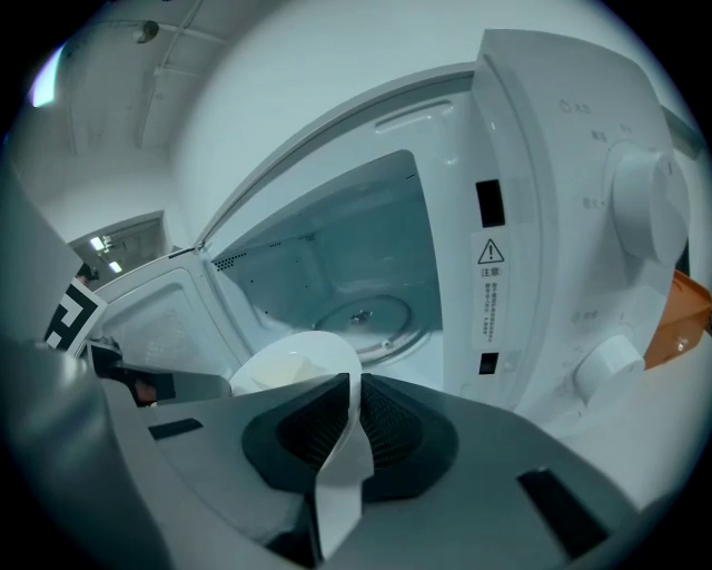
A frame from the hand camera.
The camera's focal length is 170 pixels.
The depth of the spot at [387, 214] is 330 millimeters.
The scene depth at the spot at [228, 263] is 231 millimeters.
The distance from the camera to the turntable near [358, 323] is 284 millimeters.
Along the camera's viewing axis, the spot at [258, 360] is 154 millimeters out.
